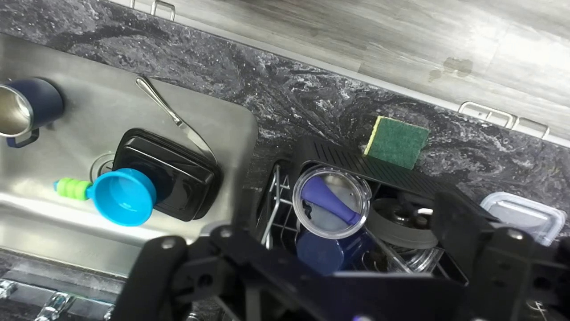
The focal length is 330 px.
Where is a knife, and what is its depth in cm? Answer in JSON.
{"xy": [171, 114], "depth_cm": 63.9}
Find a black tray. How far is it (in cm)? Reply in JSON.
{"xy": [178, 167], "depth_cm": 63.9}
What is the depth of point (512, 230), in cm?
11.6
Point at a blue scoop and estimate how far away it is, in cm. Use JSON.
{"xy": [125, 196], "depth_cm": 64.5}
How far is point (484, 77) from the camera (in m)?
0.642
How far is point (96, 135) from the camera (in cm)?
66.2
